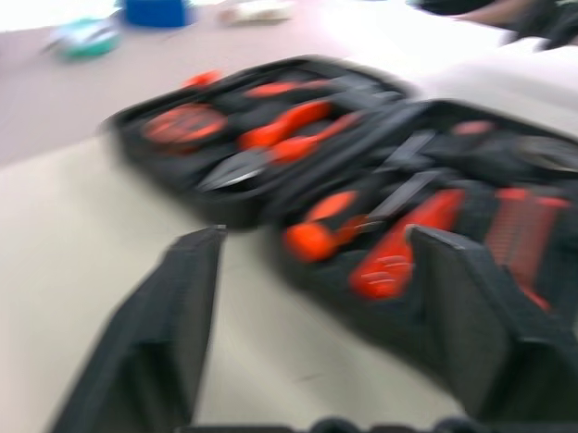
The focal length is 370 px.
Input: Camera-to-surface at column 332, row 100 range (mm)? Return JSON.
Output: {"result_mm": 303}
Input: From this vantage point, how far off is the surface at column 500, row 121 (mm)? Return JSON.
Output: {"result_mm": 298}
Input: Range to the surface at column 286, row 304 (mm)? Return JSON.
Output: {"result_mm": 171}
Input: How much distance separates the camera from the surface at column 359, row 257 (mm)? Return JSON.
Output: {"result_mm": 177}
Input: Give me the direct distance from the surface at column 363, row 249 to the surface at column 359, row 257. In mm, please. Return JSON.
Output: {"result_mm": 9}
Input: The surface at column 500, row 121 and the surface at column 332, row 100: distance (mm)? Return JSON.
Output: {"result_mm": 139}
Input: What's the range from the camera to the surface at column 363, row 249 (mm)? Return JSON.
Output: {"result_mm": 185}
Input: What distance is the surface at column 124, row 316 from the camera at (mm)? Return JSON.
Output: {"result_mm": 67}
